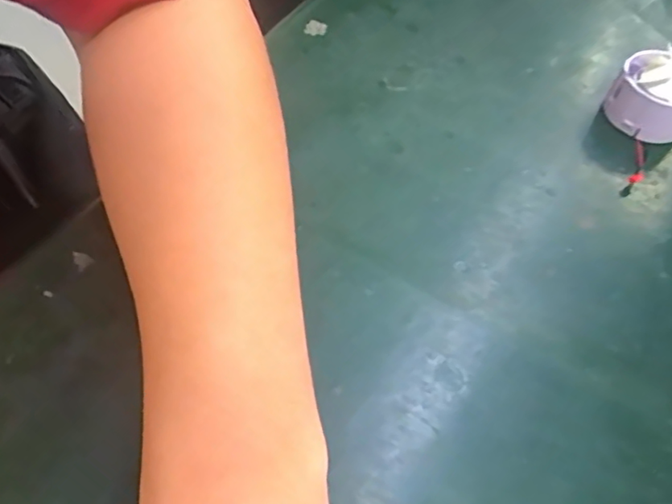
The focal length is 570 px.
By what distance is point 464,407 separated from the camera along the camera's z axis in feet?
0.744

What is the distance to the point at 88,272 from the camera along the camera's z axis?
0.250 metres

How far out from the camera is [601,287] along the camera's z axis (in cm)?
26.3

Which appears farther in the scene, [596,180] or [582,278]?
[596,180]

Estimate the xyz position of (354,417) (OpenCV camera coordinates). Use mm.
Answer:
(7, 65, 222)

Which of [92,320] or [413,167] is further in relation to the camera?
[413,167]

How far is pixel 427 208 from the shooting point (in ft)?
0.930

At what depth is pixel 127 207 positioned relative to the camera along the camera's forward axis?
8.87 inches

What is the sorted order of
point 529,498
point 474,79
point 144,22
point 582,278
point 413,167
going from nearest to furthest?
point 529,498, point 144,22, point 582,278, point 413,167, point 474,79

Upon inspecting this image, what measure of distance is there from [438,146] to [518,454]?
0.533ft

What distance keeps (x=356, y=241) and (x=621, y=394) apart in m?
0.128

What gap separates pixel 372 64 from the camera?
0.338 meters

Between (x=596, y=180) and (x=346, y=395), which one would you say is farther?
(x=596, y=180)

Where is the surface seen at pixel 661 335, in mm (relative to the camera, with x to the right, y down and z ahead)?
(141, 36, 250)

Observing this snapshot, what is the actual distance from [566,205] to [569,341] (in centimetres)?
7.8

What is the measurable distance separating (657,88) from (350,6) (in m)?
0.188

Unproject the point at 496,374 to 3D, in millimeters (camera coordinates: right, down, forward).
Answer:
(66, 50, 234)

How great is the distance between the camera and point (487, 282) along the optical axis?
0.856 feet

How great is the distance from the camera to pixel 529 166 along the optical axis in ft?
0.987

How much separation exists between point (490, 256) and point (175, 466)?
0.571ft

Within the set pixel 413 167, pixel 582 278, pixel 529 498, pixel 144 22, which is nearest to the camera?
pixel 529 498

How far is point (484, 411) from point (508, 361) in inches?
0.97

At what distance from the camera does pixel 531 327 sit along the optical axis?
0.815 feet
